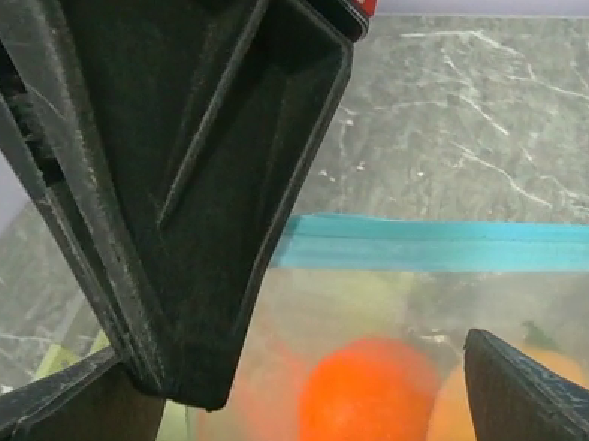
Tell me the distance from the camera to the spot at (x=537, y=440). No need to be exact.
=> The depth is 10 cm.
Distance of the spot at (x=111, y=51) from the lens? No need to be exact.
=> The depth is 11 cm.
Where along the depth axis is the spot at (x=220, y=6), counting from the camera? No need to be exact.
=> I'd say 12 cm.
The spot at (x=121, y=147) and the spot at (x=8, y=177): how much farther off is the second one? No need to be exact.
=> Roughly 65 cm farther from the camera.
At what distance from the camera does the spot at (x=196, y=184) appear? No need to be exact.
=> Roughly 11 cm.
